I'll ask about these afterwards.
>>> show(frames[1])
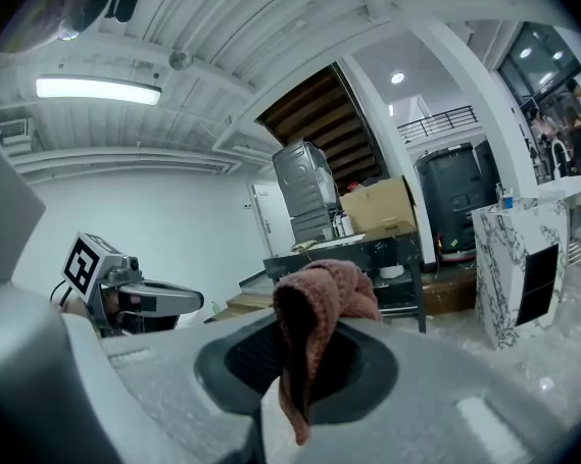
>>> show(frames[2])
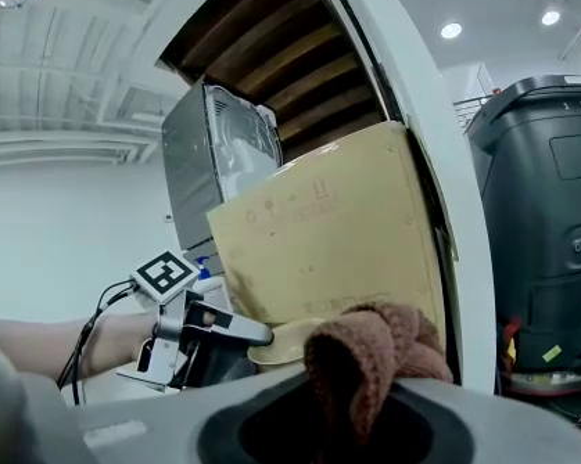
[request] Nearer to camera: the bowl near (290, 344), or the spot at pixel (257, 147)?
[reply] The bowl near (290, 344)
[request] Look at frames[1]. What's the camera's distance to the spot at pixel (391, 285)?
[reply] 1.09 m
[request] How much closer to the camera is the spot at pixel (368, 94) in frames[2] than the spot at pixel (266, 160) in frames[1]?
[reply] 1.46 m
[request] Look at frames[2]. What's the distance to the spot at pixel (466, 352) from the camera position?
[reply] 0.38 m
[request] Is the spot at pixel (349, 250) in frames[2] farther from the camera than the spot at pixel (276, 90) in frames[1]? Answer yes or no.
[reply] No
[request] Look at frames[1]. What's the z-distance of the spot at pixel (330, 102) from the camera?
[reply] 1.73 m
